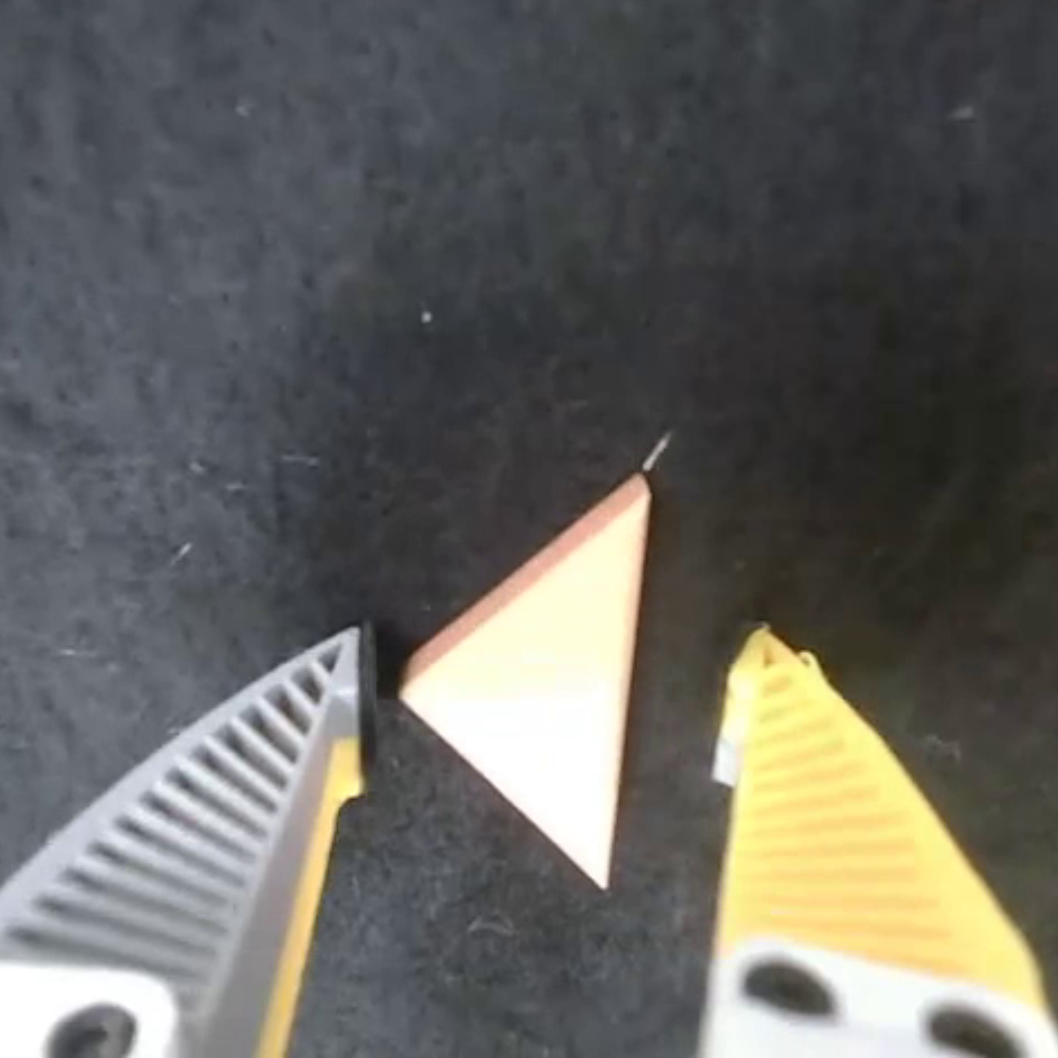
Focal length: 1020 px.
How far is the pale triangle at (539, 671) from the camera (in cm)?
11.2
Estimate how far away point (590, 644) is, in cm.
10.9
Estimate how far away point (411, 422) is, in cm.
10.3
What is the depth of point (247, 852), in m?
0.090
